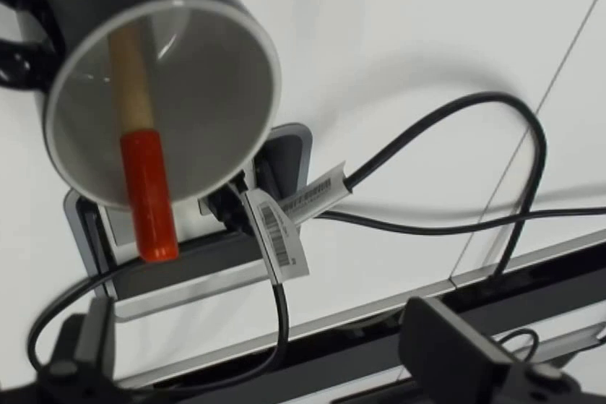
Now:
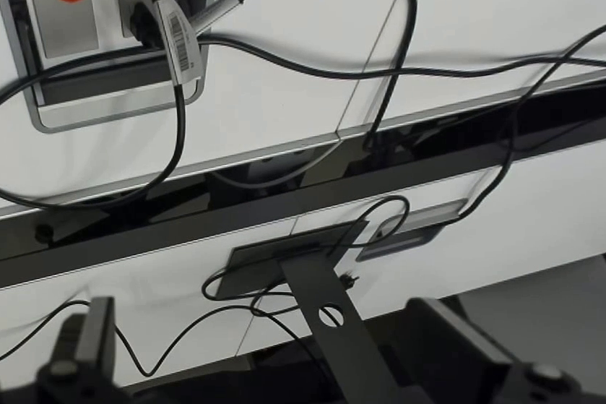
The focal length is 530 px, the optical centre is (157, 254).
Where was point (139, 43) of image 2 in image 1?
[221, 225]
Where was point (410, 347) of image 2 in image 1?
on the gripper
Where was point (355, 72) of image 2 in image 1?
[470, 224]
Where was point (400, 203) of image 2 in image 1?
[527, 336]
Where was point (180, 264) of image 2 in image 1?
out of view
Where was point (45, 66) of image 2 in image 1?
[117, 260]
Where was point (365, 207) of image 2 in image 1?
hidden
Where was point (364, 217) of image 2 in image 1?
hidden
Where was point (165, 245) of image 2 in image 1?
out of view
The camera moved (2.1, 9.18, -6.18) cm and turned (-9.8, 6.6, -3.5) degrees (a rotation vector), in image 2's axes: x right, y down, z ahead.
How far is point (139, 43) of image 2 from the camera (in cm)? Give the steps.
Same point in image 1: (221, 225)
Lens distortion: small
With the camera's turn undone = (221, 225) rotated by (9.8, -6.6, 3.5) degrees = (165, 135)
Disparity in y = 135 − 43 = 92 px
Pixels from centre = 135 − 254 = -119 px
Depth = (focal length × move down − pixels from centre × move ahead) ÷ disparity = (530 × 9.18 − (-119) × (-6.18)) ÷ 92 = (4865.4 − 735.42) ÷ 92 = 4129.98 ÷ 92 = 44.9 cm
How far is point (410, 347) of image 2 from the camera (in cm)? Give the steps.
Same point in image 1: it moves with the camera, so can't triangulate
Depth by eye ≈ 15.5 cm
